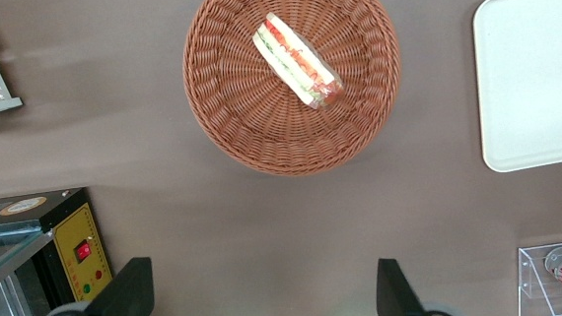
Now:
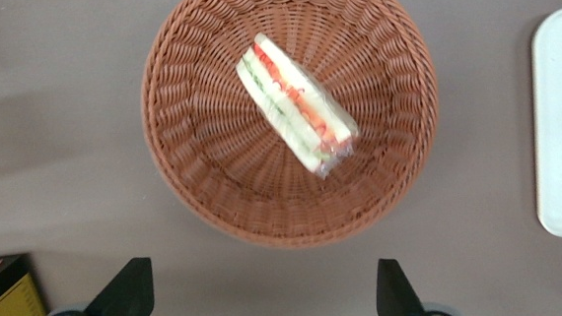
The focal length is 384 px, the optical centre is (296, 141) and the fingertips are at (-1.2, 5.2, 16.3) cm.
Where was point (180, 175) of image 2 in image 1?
[210, 119]
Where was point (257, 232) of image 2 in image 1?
[267, 163]
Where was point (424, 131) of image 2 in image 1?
[390, 85]
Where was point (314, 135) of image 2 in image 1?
[309, 80]
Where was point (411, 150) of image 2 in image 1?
[381, 99]
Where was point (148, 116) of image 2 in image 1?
[188, 73]
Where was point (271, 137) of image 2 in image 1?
[278, 92]
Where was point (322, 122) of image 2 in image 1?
[315, 71]
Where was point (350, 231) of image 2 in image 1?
[336, 162]
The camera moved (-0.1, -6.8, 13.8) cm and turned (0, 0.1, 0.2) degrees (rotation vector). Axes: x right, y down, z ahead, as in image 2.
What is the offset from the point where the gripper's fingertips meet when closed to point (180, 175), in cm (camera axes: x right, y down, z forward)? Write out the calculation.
In image 1: (210, 119)
Lens distortion: small
Corrected for the turn = (210, 119) rotated by (0, -0.1, -0.2) degrees = (209, 119)
Parallax in y = 119 − 175 = -56 px
Pixels from centre = 119 − 141 = -22 px
Depth = (focal length × move down − pixels from centre × move ahead) / parallax = (384 × (-6.8) − (-22) × 13.8) / (-56) = (-2611.2 − (-303.6)) / (-56) = -2307.6 / (-56) = 41.2 cm
Right of the camera = (x − centre x) × depth / focal length = (180 − 296) × 41.2 / 384 = -12.4 cm
Down from the camera = (y − centre y) × depth / focal length = (175 − 141) × 41.2 / 384 = 3.6 cm
Offset = (right, down, depth) − fingertips = (-12.4, 3.6, 41.2) − (-1.2, 5.2, 16.3) = (-11.2, -1.6, 24.9) cm
Between the fingers? no
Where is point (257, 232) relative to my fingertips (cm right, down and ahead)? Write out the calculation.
In image 1: (267, 163)
Lens distortion: small
Corrected for the turn = (267, 163) rotated by (0, -0.1, -0.2) degrees = (266, 163)
Parallax in y = 163 − 232 = -69 px
Pixels from centre = 163 − 141 = 22 px
Depth = (focal length × move down − pixels from centre × move ahead) / parallax = (384 × (-6.8) − 22 × 13.8) / (-69) = (-2611.2 − 303.6) / (-69) = -2914.8 / (-69) = 42.2 cm
Right of the camera = (x − centre x) × depth / focal length = (257 − 296) × 42.2 / 384 = -4.3 cm
Down from the camera = (y − centre y) × depth / focal length = (232 − 141) × 42.2 / 384 = 10.0 cm
Offset = (right, down, depth) − fingertips = (-4.3, 10.0, 42.2) − (-1.2, 5.2, 16.3) = (-3.1, 4.8, 25.9) cm
Between the fingers? no
